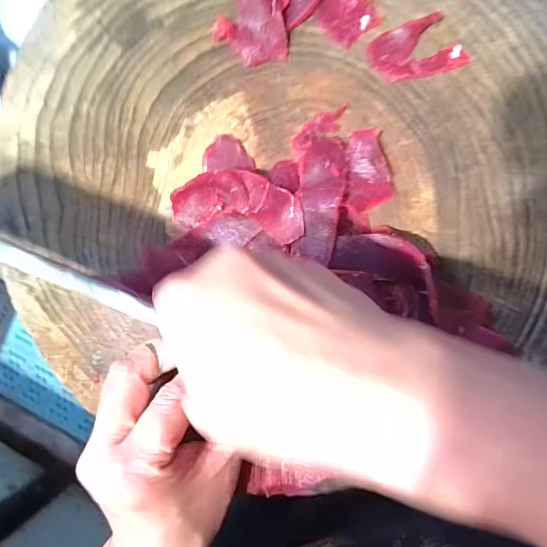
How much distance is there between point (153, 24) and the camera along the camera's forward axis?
292 mm

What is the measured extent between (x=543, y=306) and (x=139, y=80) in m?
0.29

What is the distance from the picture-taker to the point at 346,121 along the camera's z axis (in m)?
0.28

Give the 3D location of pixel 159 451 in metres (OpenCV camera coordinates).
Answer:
(-0.055, 0.083, 0.213)

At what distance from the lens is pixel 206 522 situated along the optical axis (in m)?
0.23

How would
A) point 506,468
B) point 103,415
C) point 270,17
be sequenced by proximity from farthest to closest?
point 270,17, point 103,415, point 506,468

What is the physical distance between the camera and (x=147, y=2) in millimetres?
292

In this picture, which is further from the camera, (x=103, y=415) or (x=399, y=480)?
(x=103, y=415)

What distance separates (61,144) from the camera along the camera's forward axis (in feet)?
0.97

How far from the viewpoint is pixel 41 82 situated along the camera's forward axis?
296 millimetres

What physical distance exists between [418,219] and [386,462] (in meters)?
0.18

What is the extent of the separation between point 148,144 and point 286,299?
18.7cm

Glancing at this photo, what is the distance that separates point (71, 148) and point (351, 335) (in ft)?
0.80

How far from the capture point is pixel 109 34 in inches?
11.52

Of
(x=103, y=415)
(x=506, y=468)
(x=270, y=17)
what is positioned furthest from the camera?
(x=270, y=17)

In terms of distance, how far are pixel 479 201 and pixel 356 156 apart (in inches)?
3.16

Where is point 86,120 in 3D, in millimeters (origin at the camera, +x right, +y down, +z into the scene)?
(-129, -105, 296)

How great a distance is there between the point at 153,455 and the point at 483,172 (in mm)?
246

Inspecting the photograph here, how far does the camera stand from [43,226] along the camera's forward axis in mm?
298

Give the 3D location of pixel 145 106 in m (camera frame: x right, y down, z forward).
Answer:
(-0.088, -0.114, 0.294)

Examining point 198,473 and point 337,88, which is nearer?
point 198,473

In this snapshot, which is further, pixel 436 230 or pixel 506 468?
pixel 436 230

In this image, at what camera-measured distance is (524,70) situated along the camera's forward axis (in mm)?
275
